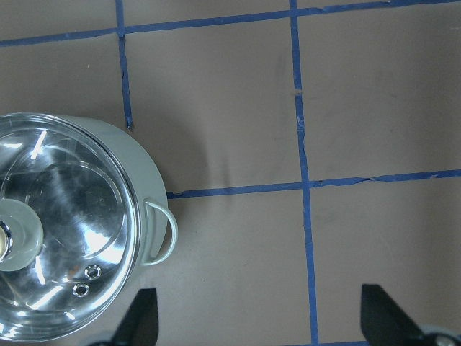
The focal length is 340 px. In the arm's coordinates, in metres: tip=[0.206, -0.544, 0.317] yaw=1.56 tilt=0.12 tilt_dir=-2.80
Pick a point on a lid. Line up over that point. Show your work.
Lid: pixel (65, 187)
Spot straight below the gripper: (250, 213)
Gap right in the image ≈ -0.250 m
Gap up in the image ≈ 0.044 m
Image right, in the arm's axes = (cos(yaw), sin(yaw)) = (cos(1.56), sin(1.56)) = (0.011, 1.000)
Image up, in the arm's axes = (-sin(yaw), cos(yaw)) = (-1.000, 0.011)
Move = gap right × image right + gap up × image up = -0.250 × (0.011, 1.000) + 0.044 × (-1.000, 0.011) = (-0.047, -0.250) m
Goal = tip + move = (0.206, -0.544) + (-0.047, -0.250) = (0.159, -0.794) m
Distance to move = √((-0.047)² + (-0.250)²) = 0.254 m
Lined up to begin with (within 0.02 m)? 0.254 ≥ 0.02, so no
